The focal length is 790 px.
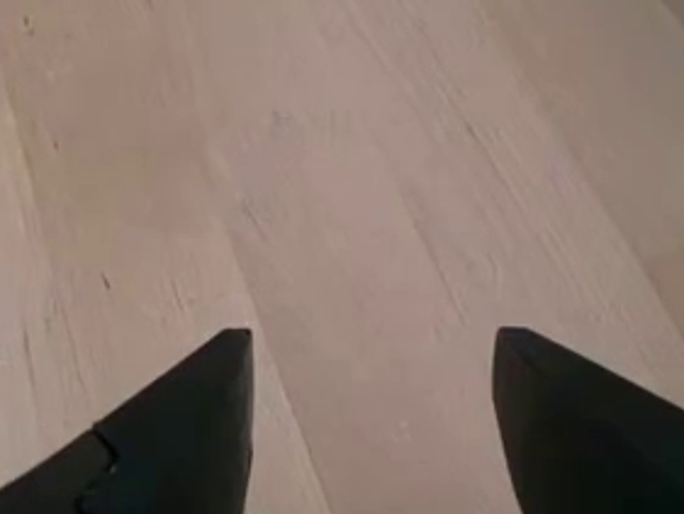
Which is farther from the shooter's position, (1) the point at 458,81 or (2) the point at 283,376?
(1) the point at 458,81

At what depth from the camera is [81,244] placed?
0.210 meters

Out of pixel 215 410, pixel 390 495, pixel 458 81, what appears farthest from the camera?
pixel 458 81

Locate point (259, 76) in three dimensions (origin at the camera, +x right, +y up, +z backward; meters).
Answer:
(-0.024, 0.052, -0.227)

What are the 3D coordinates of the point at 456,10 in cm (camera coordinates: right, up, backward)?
(3.3, 7.2, -23.2)

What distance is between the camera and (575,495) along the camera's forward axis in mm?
83

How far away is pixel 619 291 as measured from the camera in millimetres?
197

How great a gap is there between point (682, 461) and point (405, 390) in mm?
123

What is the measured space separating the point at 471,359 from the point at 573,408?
11.1cm

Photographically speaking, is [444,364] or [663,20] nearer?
[444,364]

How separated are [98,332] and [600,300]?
12.6cm

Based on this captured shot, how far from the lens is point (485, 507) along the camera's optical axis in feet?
0.592

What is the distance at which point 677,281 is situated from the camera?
0.198 m

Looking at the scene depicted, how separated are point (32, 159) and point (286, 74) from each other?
0.076 m

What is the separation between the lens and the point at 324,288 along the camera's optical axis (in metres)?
0.202

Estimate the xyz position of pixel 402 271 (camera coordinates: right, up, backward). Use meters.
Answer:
(0.015, -0.004, -0.202)

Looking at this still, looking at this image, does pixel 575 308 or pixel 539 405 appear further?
pixel 575 308

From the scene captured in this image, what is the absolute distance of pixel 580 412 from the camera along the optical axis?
8.2cm

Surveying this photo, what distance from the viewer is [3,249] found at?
0.211 metres

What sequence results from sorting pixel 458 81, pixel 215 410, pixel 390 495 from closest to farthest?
pixel 215 410 < pixel 390 495 < pixel 458 81

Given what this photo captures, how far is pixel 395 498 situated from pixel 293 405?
32 millimetres

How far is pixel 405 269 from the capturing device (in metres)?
0.203

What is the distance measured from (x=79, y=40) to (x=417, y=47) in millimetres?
102
